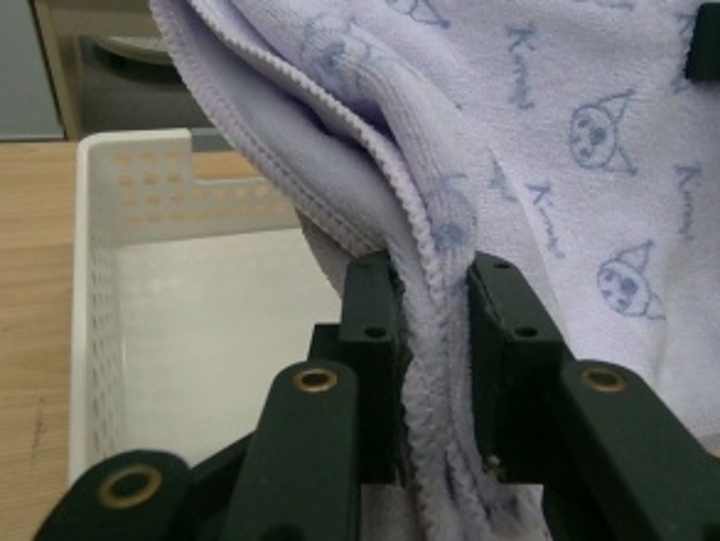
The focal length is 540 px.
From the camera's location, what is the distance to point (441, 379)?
9.2 centimetres

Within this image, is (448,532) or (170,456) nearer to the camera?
(170,456)

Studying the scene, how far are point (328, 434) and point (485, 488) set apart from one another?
45mm

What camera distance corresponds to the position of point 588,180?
0.17 m

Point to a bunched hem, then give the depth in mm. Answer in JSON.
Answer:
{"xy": [431, 338], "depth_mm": 93}

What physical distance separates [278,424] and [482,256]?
56 millimetres

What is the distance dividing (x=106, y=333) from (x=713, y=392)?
0.27 m

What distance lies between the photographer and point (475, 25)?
0.533 ft

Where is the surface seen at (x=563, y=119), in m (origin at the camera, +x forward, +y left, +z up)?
(0.173, -0.067, 0.050)

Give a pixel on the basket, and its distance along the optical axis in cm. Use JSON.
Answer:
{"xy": [119, 180], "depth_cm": 34.6}

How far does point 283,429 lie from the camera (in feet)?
0.20

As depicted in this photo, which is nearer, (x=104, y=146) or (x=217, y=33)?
(x=217, y=33)

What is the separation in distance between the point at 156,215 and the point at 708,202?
1.058 feet

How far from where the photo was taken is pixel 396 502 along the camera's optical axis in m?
0.09

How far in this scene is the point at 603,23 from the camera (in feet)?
0.55

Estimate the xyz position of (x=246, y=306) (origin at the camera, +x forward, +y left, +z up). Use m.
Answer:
(0.353, 0.074, -0.023)

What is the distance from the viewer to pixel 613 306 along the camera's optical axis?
16.7cm

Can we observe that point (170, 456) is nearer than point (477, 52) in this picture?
Yes

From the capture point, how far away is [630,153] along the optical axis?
17.5 centimetres
